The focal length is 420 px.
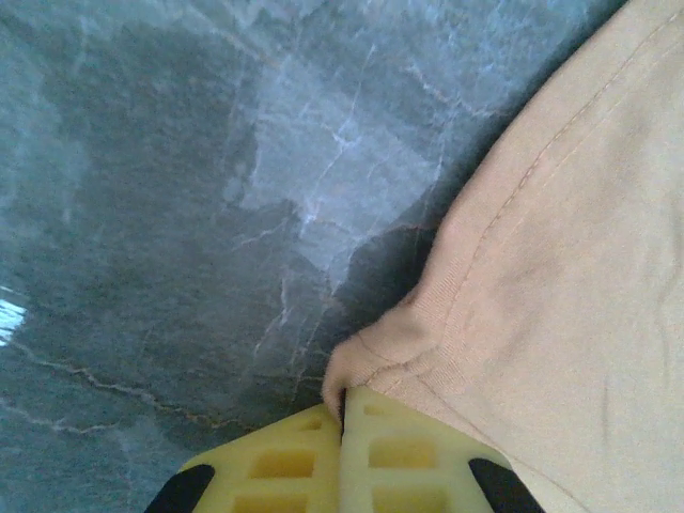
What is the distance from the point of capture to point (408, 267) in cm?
9.4

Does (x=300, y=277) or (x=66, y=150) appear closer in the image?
(x=66, y=150)

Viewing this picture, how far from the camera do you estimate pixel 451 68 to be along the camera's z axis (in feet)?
0.271

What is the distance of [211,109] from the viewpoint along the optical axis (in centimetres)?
7.0

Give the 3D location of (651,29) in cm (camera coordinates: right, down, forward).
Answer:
(7.0, -5.1, 9.3)

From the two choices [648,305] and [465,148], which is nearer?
[465,148]

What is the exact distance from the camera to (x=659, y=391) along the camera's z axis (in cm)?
14.5

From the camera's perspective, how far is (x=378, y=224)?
0.088 metres

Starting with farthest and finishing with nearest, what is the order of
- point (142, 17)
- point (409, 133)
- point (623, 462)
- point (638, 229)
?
point (623, 462), point (638, 229), point (409, 133), point (142, 17)

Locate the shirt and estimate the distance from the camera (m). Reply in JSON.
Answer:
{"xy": [577, 235], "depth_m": 0.102}

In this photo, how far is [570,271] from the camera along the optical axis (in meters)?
0.105

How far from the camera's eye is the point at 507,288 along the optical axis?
9.8cm

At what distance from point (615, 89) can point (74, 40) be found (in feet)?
0.347

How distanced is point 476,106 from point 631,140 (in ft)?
0.142

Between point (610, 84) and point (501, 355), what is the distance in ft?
0.218

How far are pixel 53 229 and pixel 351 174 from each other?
0.052 metres

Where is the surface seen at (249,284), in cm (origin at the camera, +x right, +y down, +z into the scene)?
(-1.7, 0.5, 8.2)

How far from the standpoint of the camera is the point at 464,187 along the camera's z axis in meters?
0.089
